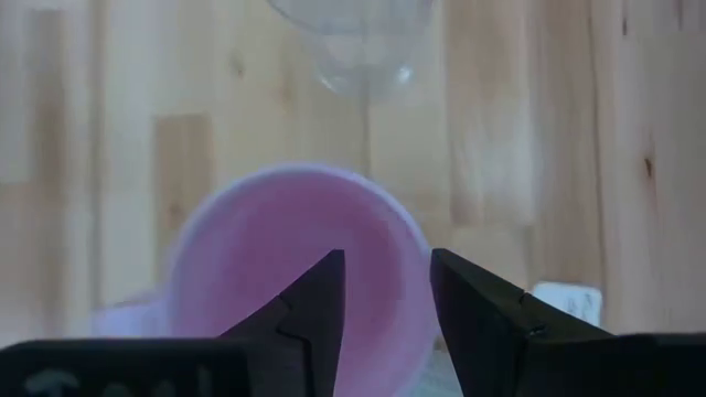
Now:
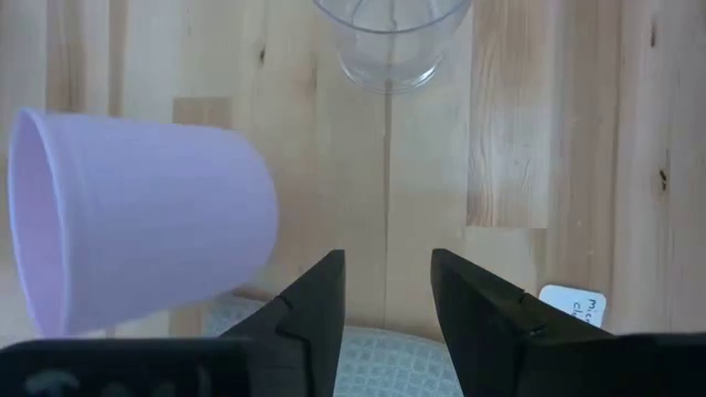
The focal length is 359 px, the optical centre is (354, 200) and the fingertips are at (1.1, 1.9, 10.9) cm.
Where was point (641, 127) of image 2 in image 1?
[621, 115]
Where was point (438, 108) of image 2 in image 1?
[417, 109]
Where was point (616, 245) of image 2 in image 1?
[606, 238]
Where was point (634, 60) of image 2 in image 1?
[607, 47]
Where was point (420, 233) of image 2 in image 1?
[407, 234]
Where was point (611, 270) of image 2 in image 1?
[604, 266]
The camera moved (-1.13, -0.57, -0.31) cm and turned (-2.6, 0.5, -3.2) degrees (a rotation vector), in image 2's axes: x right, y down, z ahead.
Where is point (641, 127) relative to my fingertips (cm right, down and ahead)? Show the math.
In image 1: (621, 115)
Lens distortion: small
Without the rotation = (621, 115) rotated by (2.6, -0.5, 3.2) degrees = (624, 113)
Shift in x = 624 - 641 = -17 px
Pixels from centre = 624 - 354 = 270 px
Depth = (focal length * move right - pixels from centre * move ahead) / shift = (359 * (-1.13) - 270 * (-0.31)) / (-17) = (-405.67 - (-83.7)) / (-17) = -321.97 / (-17) = 18.9 cm
Right of the camera: about 15.4 cm
Down from the camera: about -3.9 cm
From the fingertips = (right, down, depth) - fingertips = (15.4, -3.9, 18.9) - (1.1, 1.9, 10.9) = (14.3, -5.8, 8.0) cm
If I closed now, would that point be between the fingertips? no
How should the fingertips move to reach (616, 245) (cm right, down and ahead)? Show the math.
In image 1: (606, 238)
Lens distortion: small
Without the rotation = (606, 238) rotated by (2.6, -0.5, 3.2) degrees = (598, 235)
Shift in x = 598 - 616 = -18 px
Pixels from centre = 598 - 354 = 244 px
Depth = (focal length * move right - pixels from centre * move ahead) / shift = (359 * (-1.13) - 244 * (-0.31)) / (-18) = (-405.67 - (-75.64)) / (-18) = -330.03 / (-18) = 18.3 cm
Right of the camera = (x - centre x) * depth / focal length = (616 - 354) * 18.3 / 359 = 13.4 cm
Down from the camera = (y - centre y) * depth / focal length = (245 - 200) * 18.3 / 359 = 2.3 cm
From the fingertips = (right, down, depth) - fingertips = (13.4, 2.3, 18.3) - (1.1, 1.9, 10.9) = (12.3, 0.4, 7.4) cm
If I closed now, would that point be between the fingertips? no
